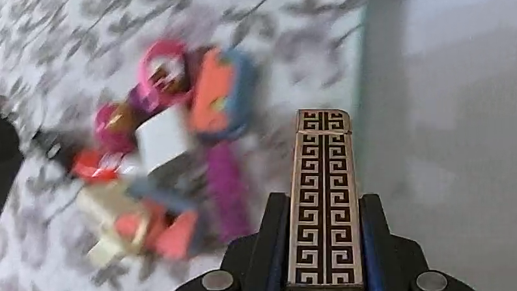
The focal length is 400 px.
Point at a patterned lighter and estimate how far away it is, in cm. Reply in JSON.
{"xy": [323, 273], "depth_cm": 8.7}
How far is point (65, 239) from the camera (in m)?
0.273
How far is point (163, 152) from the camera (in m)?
0.263
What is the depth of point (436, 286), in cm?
7.2
